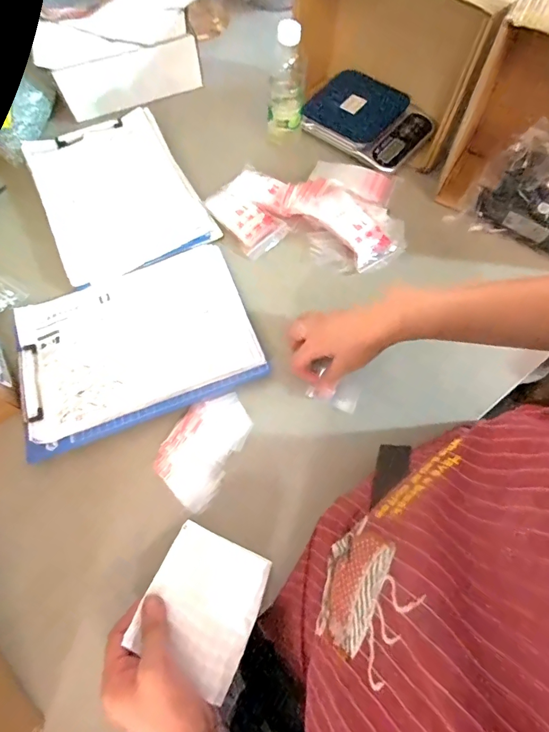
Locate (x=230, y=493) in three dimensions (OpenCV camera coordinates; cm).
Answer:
(-5.1, 14.7, 45.4)

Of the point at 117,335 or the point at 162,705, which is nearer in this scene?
the point at 162,705

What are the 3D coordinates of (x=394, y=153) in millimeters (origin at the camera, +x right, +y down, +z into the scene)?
(200, -354, 652)

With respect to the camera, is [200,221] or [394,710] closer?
[394,710]

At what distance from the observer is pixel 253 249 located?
58.6 centimetres

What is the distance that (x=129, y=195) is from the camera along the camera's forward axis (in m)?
0.637

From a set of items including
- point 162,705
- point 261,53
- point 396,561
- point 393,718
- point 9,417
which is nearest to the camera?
point 393,718

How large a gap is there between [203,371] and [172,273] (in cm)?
17.0

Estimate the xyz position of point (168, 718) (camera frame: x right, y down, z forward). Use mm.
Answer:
(-84, 281, 312)

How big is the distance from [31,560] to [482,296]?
1.813 ft

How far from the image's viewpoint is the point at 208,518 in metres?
0.440

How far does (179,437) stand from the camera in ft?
1.546

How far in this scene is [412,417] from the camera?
488mm

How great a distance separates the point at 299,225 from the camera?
59.9 cm

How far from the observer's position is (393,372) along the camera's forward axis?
491mm

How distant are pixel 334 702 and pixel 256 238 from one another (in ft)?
1.748

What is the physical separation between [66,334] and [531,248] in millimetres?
672

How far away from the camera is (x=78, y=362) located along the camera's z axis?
0.520 meters

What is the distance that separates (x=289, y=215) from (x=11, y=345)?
17.15 inches

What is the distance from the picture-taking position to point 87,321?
54.9 cm

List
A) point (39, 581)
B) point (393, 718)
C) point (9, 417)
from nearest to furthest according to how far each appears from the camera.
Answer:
point (393, 718) → point (39, 581) → point (9, 417)

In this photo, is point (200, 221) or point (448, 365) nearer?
point (448, 365)

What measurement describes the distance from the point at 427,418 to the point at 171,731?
0.395 metres
